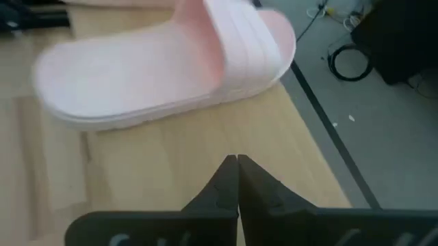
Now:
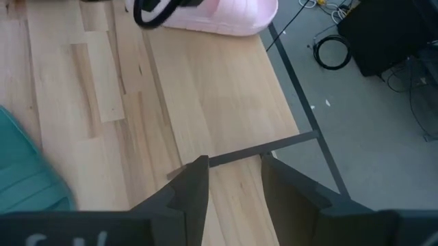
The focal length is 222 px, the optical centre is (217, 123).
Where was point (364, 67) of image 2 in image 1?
[387, 76]
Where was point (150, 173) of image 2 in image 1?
out of view
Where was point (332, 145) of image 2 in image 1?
[363, 166]
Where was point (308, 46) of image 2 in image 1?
[322, 58]
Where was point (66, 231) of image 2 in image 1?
on the gripper
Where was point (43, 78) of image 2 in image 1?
out of view
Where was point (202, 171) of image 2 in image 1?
on the gripper
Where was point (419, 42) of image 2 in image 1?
out of view
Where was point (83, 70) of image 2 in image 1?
[31, 132]
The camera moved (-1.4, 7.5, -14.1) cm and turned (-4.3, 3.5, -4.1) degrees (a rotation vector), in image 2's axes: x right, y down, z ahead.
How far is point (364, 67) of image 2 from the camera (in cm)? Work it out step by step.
Same point in image 1: (387, 76)
Lens distortion: small
With the camera's turn undone = (387, 76) rotated by (4.3, -3.5, 4.1) degrees = (372, 72)
Shift in x = 372 - 364 = 8 px, too small to triangulate
Depth by eye ≈ 198.9 cm
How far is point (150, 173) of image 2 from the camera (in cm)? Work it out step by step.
Same point in image 1: out of view, so can't triangulate
Depth by eye ≈ 40.0 cm
